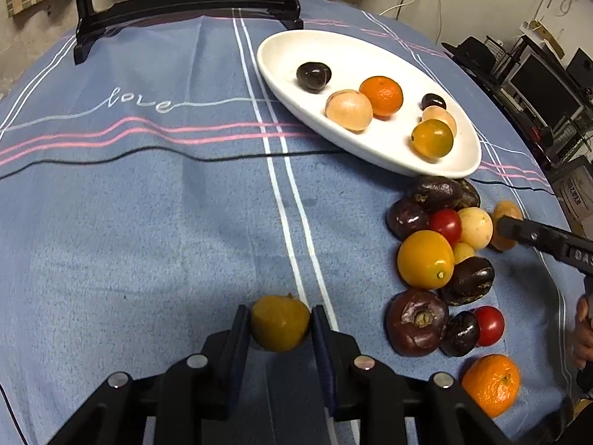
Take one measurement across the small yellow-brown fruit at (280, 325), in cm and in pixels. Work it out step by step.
True size ~ 2.6 cm
Opposite edges: (279, 295), (281, 352)
Size in the image = sqrt((281 - 279)**2 + (352 - 295)**2) = 57 px
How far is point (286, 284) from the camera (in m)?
0.149
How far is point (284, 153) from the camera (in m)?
0.193
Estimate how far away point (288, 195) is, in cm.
17.9
